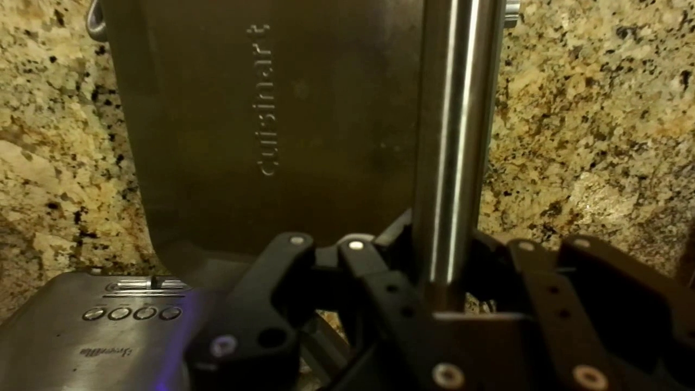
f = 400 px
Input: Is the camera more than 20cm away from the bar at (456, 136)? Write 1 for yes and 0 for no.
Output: 0
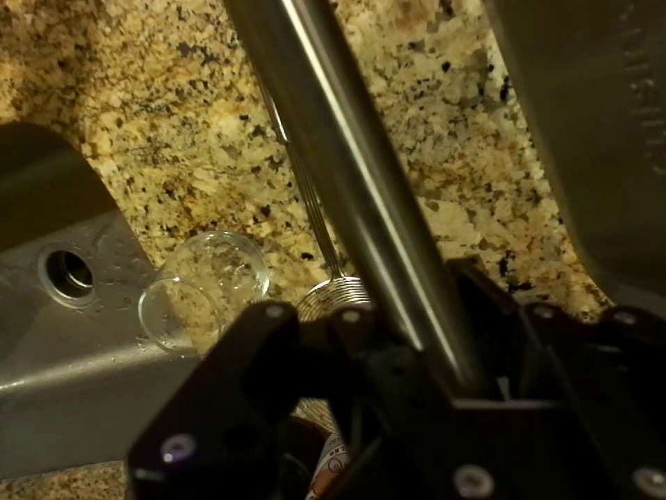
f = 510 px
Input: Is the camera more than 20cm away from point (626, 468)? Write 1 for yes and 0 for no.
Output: 0
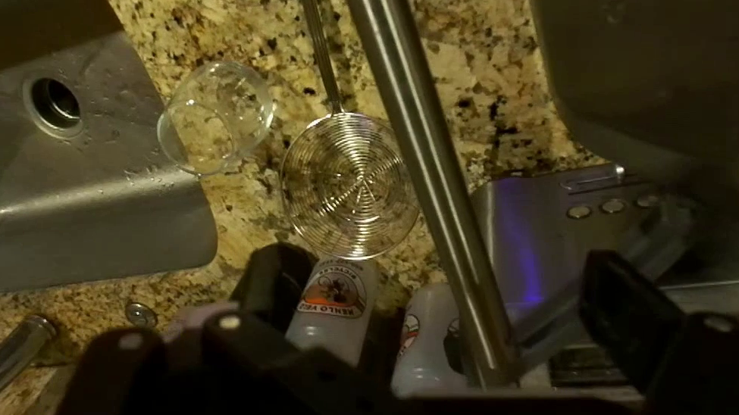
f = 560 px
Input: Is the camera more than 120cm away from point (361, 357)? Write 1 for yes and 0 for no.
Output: 0
